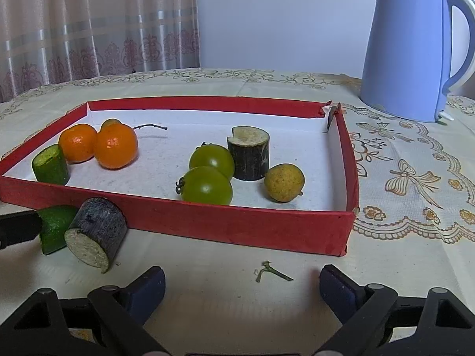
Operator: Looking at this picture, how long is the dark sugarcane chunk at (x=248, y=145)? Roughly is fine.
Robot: around 47 mm
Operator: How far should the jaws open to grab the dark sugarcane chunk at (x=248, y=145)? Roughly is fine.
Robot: around 31 mm
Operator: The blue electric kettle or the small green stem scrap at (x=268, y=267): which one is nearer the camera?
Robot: the small green stem scrap
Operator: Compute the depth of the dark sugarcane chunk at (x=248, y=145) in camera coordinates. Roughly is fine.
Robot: around 228 mm
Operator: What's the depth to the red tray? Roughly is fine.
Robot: around 166 mm
